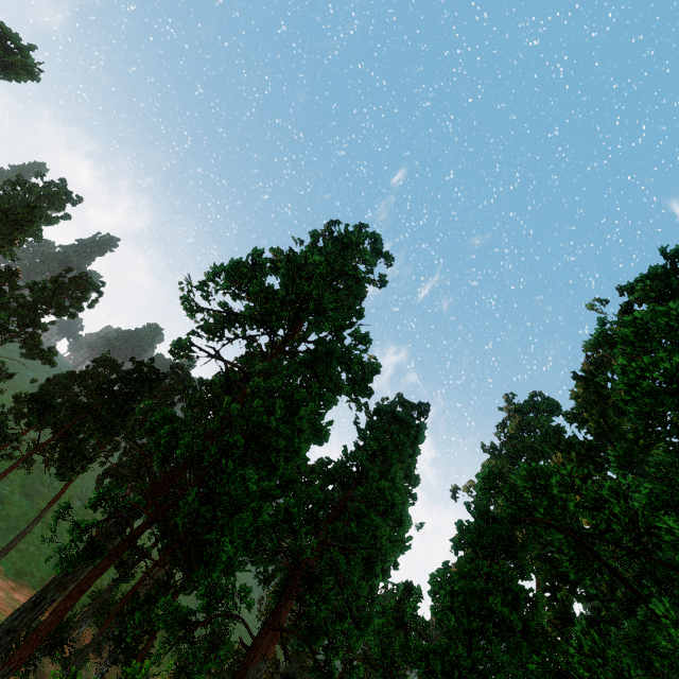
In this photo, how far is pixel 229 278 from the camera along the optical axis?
87.0ft

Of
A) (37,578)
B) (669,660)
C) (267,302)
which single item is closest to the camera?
(669,660)

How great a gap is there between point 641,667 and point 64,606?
113 ft

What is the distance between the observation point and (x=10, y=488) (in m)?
50.7

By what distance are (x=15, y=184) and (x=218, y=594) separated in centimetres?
7267

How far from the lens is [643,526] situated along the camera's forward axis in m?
12.7

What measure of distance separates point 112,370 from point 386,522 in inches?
1684

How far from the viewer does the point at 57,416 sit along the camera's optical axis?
108 ft

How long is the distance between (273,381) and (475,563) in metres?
14.7

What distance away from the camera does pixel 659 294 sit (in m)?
17.0

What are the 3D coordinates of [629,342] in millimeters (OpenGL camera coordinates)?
(11752, -107, -13750)

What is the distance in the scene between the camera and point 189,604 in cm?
6775

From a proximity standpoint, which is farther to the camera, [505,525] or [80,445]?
[80,445]

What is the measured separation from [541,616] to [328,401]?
52.3 ft

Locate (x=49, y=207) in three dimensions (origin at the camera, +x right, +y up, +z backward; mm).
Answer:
(-53632, 24414, -62750)

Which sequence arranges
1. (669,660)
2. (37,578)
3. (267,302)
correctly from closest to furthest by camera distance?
1. (669,660)
2. (267,302)
3. (37,578)

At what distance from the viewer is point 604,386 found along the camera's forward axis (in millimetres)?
51844

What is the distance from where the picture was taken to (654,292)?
1728 centimetres

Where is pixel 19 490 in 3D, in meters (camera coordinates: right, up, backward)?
(-49.02, -23.17, -52.03)

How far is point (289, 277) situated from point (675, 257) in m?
23.5

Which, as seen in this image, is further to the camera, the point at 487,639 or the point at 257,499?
the point at 257,499

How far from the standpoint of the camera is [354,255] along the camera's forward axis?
1620 inches
